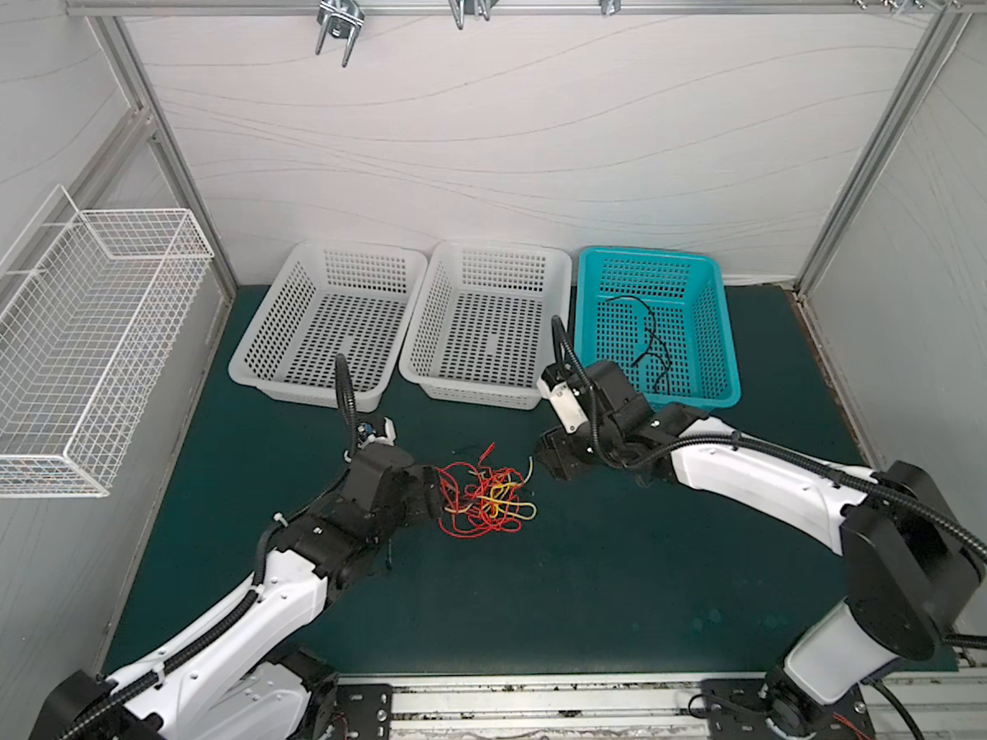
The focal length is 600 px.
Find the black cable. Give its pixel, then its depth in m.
(655, 338), 1.159 m
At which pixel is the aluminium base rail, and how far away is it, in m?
(476, 705), 0.766 m
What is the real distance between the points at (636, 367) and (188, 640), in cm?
83.8
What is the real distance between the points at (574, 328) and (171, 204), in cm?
74.2
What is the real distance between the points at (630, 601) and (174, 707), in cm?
60.4
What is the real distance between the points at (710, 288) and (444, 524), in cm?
65.1
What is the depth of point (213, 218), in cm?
113.9
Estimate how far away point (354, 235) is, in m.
1.18
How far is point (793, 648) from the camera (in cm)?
68.0
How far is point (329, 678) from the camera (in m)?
0.67
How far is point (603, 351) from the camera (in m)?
1.14
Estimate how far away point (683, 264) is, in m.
1.17
